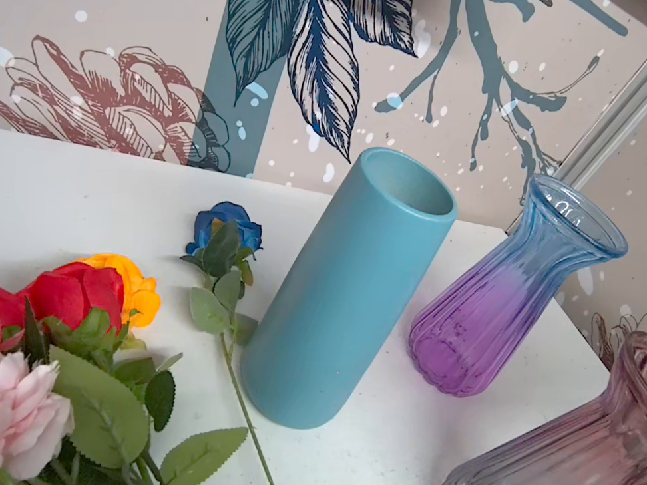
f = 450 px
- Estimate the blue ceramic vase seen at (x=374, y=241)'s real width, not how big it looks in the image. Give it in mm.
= 82
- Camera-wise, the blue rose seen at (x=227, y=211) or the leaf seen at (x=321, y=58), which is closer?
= blue rose
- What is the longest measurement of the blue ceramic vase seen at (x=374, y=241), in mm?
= 220
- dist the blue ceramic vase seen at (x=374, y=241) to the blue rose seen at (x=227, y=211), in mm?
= 228
